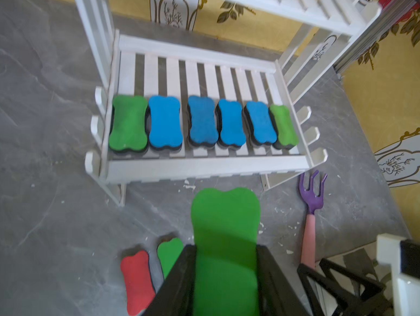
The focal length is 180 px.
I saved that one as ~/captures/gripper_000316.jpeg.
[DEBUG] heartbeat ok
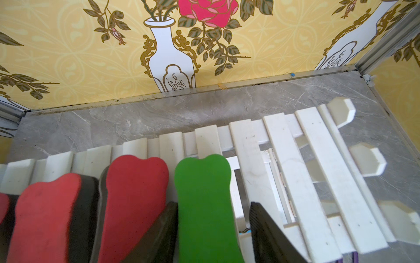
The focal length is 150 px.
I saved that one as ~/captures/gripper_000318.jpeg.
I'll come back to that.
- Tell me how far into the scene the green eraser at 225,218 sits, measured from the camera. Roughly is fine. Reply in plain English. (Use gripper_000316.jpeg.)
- Somewhere near 96mm.
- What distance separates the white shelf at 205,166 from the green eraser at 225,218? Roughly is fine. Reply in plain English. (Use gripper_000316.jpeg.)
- They're about 137mm apart.
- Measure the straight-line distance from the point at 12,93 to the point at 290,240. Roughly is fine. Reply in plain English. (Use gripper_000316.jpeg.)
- Just about 588mm.
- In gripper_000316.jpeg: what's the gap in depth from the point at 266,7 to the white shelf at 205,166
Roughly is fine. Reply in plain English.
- About 63mm further away.
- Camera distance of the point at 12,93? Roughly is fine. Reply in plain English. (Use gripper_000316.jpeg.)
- Around 347mm.
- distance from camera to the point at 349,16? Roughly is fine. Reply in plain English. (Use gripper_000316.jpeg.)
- It's about 193mm away.
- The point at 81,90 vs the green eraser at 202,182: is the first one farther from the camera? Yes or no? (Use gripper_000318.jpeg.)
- Yes.
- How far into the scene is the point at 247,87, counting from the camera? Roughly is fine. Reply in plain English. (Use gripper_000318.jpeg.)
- It's 492mm away.
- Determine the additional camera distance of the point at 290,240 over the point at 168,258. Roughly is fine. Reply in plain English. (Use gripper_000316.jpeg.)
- Around 80mm deeper.
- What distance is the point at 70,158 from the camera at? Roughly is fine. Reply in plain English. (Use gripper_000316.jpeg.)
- That's 332mm.
